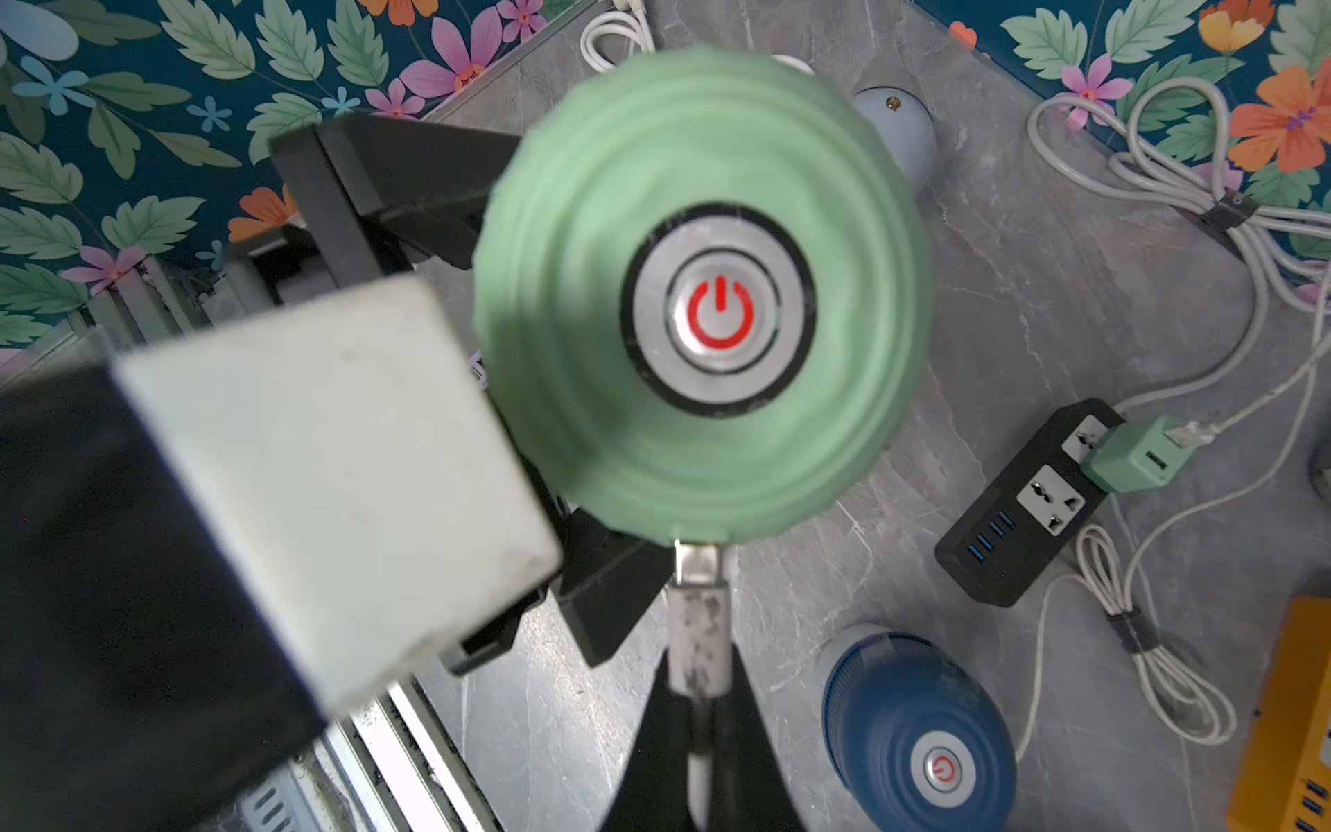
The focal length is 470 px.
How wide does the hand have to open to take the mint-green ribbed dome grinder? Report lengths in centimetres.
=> 7.4 cm
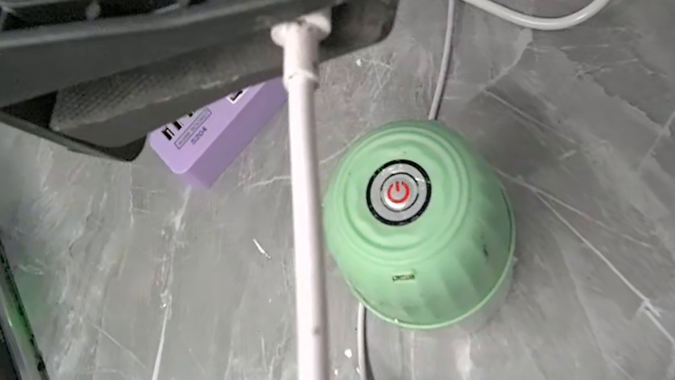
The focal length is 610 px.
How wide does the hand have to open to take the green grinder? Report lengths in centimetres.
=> 8.0 cm
